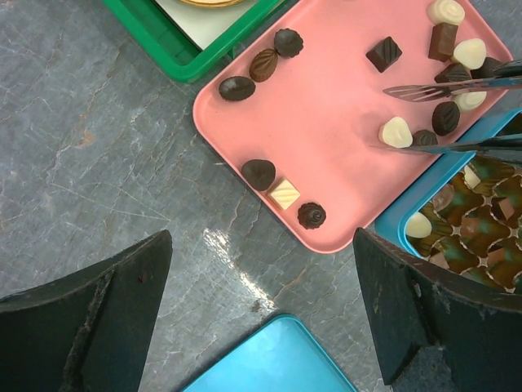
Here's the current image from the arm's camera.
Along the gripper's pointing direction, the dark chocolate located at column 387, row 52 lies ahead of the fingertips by 10in.
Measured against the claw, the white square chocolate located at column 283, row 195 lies right.
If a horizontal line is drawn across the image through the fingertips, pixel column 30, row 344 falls below it.
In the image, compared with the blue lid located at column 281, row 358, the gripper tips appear higher.
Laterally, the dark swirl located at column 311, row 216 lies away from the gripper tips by 2in to the right.
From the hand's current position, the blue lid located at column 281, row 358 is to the right.
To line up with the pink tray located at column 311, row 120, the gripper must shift right.
